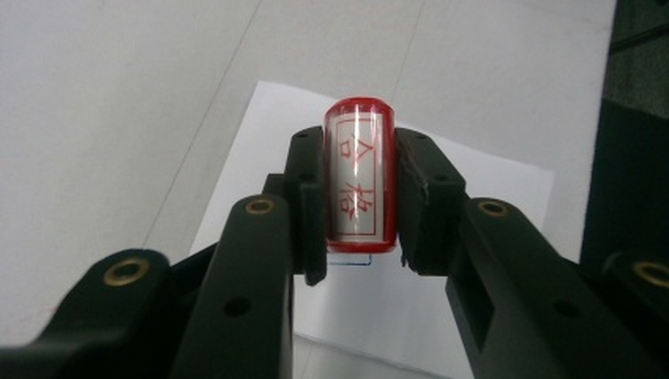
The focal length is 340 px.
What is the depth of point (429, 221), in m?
0.085
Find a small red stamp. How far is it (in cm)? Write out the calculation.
Position in the image: (358, 180)
Edge pixels: (359, 98), (359, 251)
Apparent size = 251 - 98 = 153 px
True size ≈ 4.6 cm
Depth = focal length * true size / apparent size = 340 * 4.6 / 153 = 10.2 cm
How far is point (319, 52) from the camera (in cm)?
19.2
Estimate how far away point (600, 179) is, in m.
0.288
